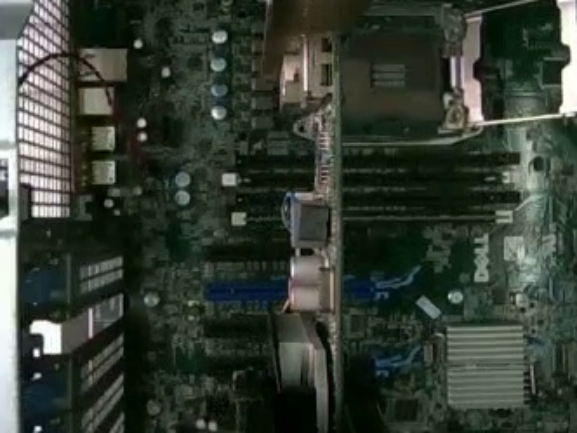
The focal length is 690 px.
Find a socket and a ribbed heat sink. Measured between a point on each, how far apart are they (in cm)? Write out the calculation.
Socket: pixel (405, 68), depth ≈ 37.1 cm
Ribbed heat sink: pixel (487, 364), depth ≈ 36.4 cm
Difference across the image ≈ 16.4 cm
Depth difference = 37.1 - 36.4 = 0.7 cm
Total distance = √(difference across the image² + depth difference²) = √(16.4² + 0.7²) = 16.4 cm
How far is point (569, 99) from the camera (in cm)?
32.6
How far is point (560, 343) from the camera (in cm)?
36.9
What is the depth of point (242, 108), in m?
0.372
